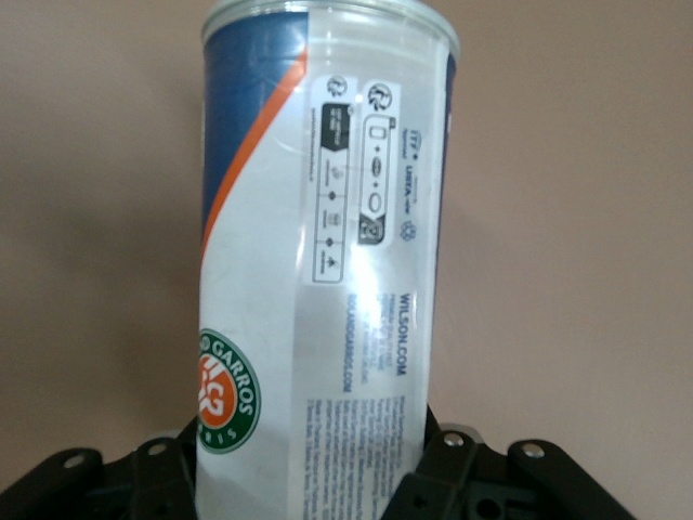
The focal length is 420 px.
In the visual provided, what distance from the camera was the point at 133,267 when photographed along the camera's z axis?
0.653ft

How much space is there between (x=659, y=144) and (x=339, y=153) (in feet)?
0.82

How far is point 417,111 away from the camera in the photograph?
10.0 centimetres

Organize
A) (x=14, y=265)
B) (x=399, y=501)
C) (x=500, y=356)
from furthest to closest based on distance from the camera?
(x=500, y=356), (x=14, y=265), (x=399, y=501)

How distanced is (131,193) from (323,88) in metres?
0.14

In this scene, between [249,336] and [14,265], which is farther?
[14,265]

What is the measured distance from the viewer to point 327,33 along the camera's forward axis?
91mm

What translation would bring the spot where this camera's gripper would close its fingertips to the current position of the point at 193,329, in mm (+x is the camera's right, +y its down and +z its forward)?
(-66, -26, 41)

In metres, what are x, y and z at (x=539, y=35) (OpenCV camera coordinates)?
(0.108, -0.128, 0.234)

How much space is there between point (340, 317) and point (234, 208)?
3.6 cm

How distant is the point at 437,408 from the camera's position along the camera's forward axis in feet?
0.75

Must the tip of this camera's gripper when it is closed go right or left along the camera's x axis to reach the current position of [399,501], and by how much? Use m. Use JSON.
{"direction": "right", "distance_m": 0.021}

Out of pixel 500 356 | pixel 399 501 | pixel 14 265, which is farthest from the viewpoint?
pixel 500 356

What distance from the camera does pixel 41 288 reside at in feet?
0.63

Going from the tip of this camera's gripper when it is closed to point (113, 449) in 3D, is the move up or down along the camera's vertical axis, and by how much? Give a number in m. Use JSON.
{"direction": "down", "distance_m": 0.030}

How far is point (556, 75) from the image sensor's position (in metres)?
0.24

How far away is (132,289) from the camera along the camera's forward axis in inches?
7.84

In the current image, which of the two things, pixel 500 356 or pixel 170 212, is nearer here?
pixel 170 212

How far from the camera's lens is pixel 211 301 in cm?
10.2

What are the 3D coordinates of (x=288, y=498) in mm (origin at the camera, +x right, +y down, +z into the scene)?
(-15, 58, 102)

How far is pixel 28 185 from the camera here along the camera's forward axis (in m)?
0.19

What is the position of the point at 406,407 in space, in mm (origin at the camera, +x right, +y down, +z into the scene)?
(15, 38, 108)

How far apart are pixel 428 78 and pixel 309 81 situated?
1.16 inches

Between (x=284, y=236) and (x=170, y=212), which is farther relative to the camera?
(x=170, y=212)

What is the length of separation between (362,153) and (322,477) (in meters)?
0.08

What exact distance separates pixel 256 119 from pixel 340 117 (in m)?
0.02

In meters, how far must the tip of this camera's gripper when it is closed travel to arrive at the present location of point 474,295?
0.11
